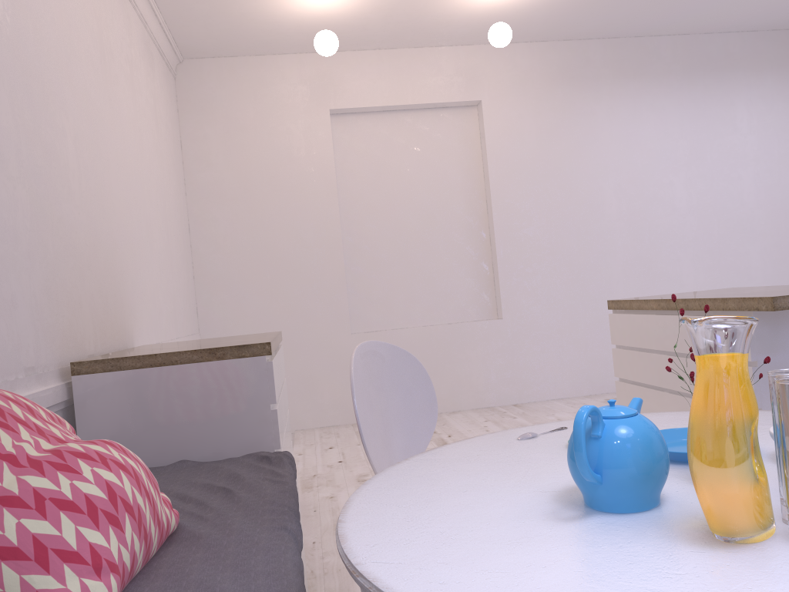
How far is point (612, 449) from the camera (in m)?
0.897
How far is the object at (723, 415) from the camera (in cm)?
81.7
